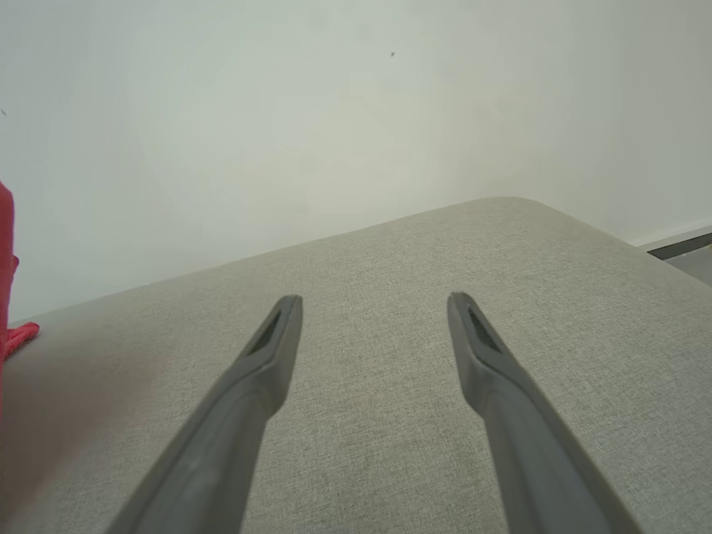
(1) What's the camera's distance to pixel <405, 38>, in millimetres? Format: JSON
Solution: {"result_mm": 574}
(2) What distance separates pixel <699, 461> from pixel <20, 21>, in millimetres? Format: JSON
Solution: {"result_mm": 835}
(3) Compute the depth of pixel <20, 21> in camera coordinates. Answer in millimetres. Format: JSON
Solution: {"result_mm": 519}
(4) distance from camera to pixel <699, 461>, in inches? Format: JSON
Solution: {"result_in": 6.0}
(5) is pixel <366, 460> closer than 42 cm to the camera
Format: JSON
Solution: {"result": true}
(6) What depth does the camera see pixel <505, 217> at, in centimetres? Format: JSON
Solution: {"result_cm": 43.8}
